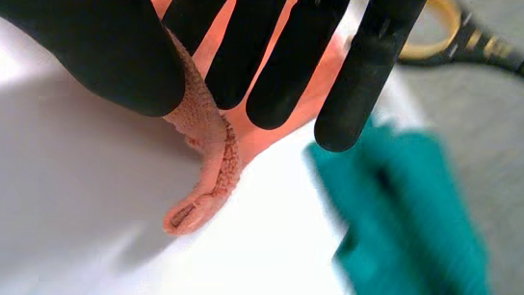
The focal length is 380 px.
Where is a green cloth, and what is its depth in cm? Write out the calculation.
Position in the image: (410, 255)
Edges: (347, 277), (476, 235)
Size in pixels = sqrt((476 - 347)^2 + (277 - 235)^2) = 136 px
True size: about 9.8 cm
Distance = focal length * true size / size in pixels = 380 * 9.8 / 136 = 27.4 cm
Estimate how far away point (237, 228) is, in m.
0.220
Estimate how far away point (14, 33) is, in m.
0.174
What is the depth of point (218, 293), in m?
0.193
